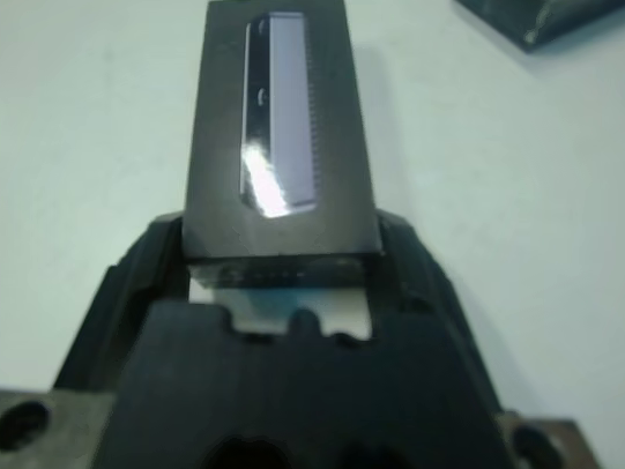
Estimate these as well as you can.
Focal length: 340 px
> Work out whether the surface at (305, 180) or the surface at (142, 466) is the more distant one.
the surface at (305, 180)
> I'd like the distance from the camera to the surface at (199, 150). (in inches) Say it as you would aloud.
four inches
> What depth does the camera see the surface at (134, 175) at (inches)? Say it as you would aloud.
six inches
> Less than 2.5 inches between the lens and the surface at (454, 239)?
no
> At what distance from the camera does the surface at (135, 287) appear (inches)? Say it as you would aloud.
three inches
